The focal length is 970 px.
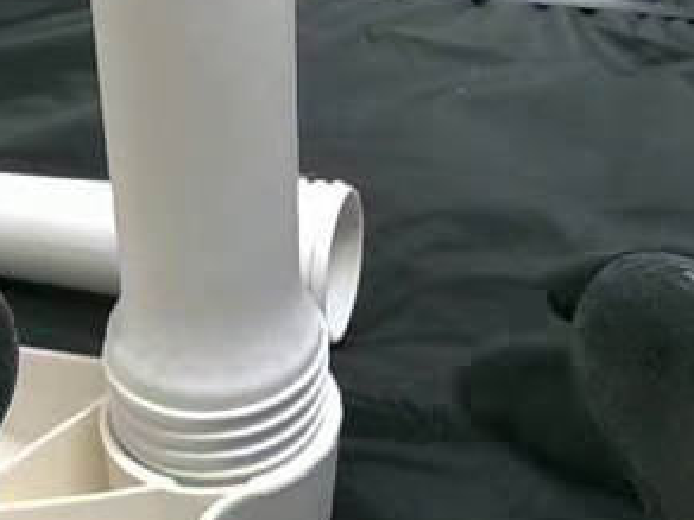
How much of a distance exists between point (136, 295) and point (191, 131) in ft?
0.14

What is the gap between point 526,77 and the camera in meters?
0.47

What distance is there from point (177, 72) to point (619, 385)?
0.378ft

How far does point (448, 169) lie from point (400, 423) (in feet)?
0.48

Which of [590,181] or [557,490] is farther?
[590,181]

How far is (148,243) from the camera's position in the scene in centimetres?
20.4

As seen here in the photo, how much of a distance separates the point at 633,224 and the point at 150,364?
8.06 inches

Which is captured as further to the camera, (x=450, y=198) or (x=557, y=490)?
(x=450, y=198)

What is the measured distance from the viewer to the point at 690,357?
8.8cm

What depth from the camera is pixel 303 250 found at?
0.26 meters

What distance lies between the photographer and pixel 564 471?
0.836 feet

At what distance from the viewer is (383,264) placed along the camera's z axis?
321 mm

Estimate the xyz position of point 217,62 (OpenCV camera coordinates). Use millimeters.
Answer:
(-26, -40, 187)

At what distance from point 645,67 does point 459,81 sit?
9.7 centimetres

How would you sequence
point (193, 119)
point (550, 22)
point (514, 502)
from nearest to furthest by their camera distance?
point (193, 119)
point (514, 502)
point (550, 22)

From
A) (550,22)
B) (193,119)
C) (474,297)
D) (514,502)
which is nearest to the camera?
(193,119)

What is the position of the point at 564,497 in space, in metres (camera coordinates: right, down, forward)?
(0.053, 0.059, 0.247)

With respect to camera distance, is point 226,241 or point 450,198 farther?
point 450,198

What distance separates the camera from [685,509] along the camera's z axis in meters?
0.09

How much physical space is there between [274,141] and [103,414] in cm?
8.1

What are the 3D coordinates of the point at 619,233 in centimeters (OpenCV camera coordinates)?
(9.4, -1.0, 34.9)

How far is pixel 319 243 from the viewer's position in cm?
26.9

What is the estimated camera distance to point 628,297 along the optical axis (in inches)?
3.88
